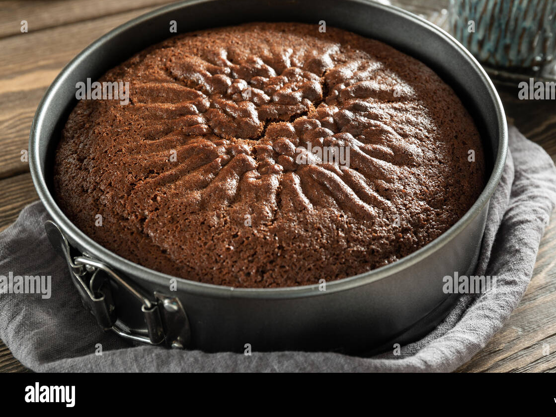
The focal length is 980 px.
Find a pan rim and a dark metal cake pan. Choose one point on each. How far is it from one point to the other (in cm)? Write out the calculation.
Pan rim: at (261, 292), depth ≈ 43.6 cm
Dark metal cake pan: at (275, 309), depth ≈ 44.5 cm
Offset across the image ≈ 1.1 cm
Depth offset = 44.5 − 43.6 = 0.9 cm
Distance = √(offset across the image² + depth offset²) = √(1.1² + 0.9²) = 1.4 cm
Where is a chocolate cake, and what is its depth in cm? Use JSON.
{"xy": [270, 155], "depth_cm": 51.0}
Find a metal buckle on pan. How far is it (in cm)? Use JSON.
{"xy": [104, 305], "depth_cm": 48.1}
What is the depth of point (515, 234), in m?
0.54
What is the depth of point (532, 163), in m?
0.59
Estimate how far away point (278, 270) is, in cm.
47.1
